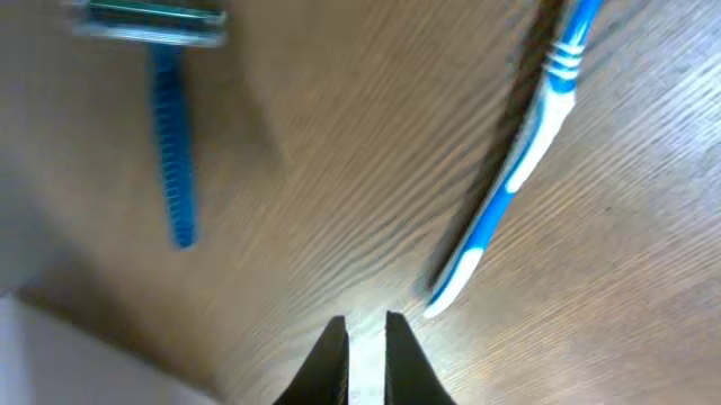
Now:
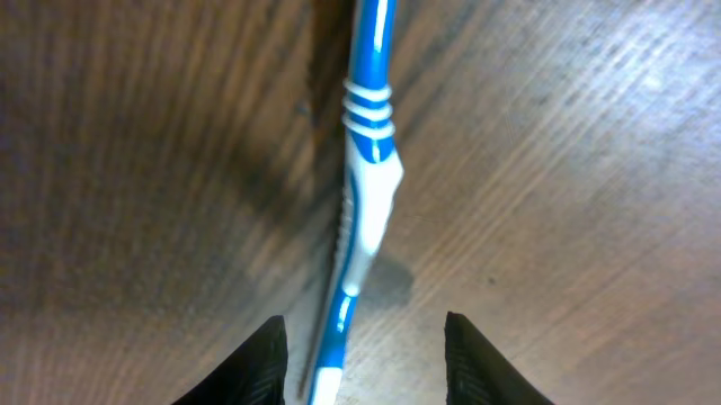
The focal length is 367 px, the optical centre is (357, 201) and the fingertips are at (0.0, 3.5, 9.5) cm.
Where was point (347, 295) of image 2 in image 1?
[507, 192]
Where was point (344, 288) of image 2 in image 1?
[506, 186]
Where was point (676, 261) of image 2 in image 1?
out of view
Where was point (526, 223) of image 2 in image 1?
[648, 163]
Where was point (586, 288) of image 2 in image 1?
[687, 229]
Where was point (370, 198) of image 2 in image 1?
[547, 120]
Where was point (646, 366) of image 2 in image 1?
out of view
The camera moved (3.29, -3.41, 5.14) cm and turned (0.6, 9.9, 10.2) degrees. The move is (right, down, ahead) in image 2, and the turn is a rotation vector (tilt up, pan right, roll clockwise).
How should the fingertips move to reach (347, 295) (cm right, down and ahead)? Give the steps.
Same point in image 1: (507, 192)
Lens distortion: small
With the camera's turn undone = (507, 192) rotated by (-0.6, -9.9, -10.2) degrees = (434, 177)
Shift in y = 177 - 295 = -118 px
Pixels from centre = 177 - 201 = -24 px
Depth = (focal length · move down - pixels from centre · move ahead) / shift = (367 · (-3.41) - (-24) · 5.14) / (-118) = (-1251.47 - (-123.36)) / (-118) = -1128.11 / (-118) = 9.6 cm
Right of the camera = (x - centre x) · depth / focal length = (347 - 357) · 9.6 / 367 = -0.3 cm
Down from the camera = (y - centre y) · depth / focal length = (295 - 201) · 9.6 / 367 = 2.5 cm
From the fingertips = (right, down, depth) - fingertips = (-0.3, 2.5, 9.6) - (0.0, 3.5, 9.5) = (-0.3, -1.0, 0.1) cm
Is that point where the fingertips would close? maybe
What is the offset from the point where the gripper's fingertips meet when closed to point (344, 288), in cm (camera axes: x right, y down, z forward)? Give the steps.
Same point in image 1: (506, 186)
Lens distortion: small
With the camera's turn undone = (506, 186) rotated by (-0.6, -9.9, -10.2) degrees = (432, 171)
Shift in y = 171 - 288 = -117 px
Pixels from centre = 171 - 201 = -30 px
Depth = (focal length · move down - pixels from centre · move ahead) / shift = (367 · (-3.41) - (-30) · 5.14) / (-117) = (-1251.47 - (-154.2)) / (-117) = -1097.27 / (-117) = 9.4 cm
Right of the camera = (x - centre x) · depth / focal length = (344 - 357) · 9.4 / 367 = -0.3 cm
Down from the camera = (y - centre y) · depth / focal length = (288 - 201) · 9.4 / 367 = 2.2 cm
From the fingertips = (right, down, depth) - fingertips = (-0.3, 2.2, 9.4) - (0.0, 3.5, 9.5) = (-0.3, -1.3, -0.1) cm
Is that point where the fingertips would close? maybe
